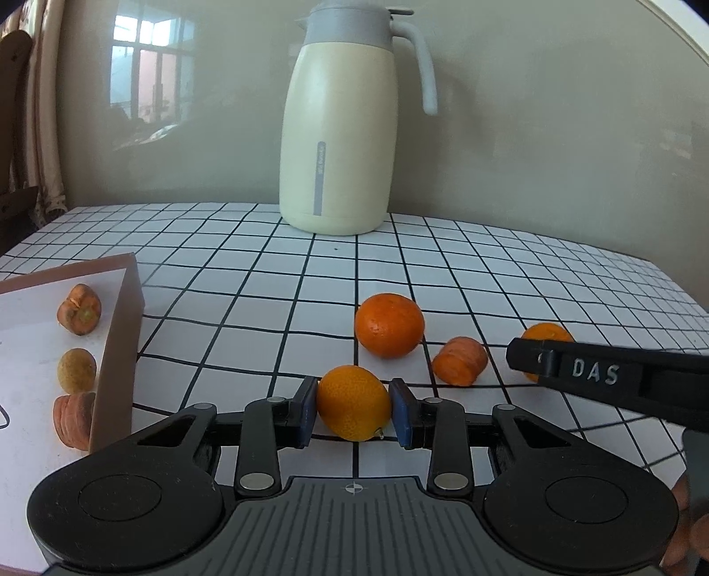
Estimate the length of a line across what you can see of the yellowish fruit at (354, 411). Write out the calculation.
Actual size ~ 3.3 cm
Endpoints: (354, 365), (354, 441)
Apparent size = 441 - 365 = 76 px
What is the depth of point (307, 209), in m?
0.34
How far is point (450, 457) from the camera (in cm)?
6.9
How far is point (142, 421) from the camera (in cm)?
14.2
